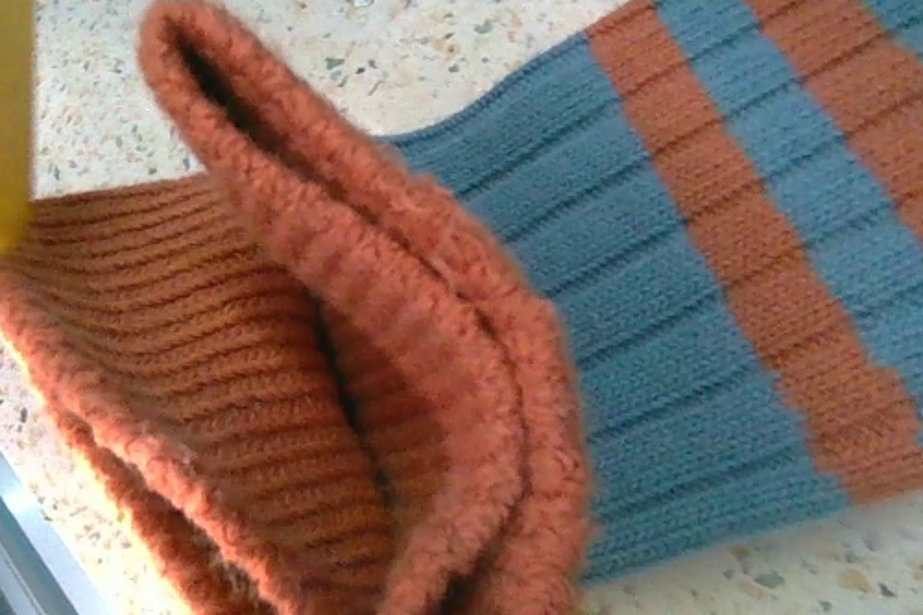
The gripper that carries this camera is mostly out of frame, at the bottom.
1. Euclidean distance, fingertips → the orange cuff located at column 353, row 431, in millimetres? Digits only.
33
